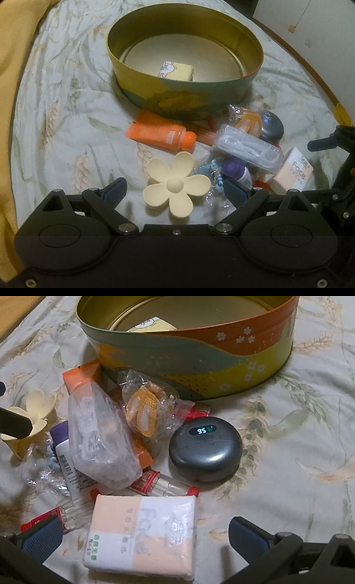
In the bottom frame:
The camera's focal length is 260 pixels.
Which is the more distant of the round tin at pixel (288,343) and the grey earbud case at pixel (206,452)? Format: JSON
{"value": "round tin"}
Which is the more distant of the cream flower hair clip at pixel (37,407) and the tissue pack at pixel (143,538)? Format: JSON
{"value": "cream flower hair clip"}
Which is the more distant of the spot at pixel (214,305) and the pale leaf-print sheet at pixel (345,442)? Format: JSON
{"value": "spot at pixel (214,305)"}
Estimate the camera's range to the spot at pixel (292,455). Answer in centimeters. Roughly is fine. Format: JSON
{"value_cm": 20}
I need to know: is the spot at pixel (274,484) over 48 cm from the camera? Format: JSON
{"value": false}
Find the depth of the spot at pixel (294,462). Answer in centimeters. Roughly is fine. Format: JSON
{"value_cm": 20}
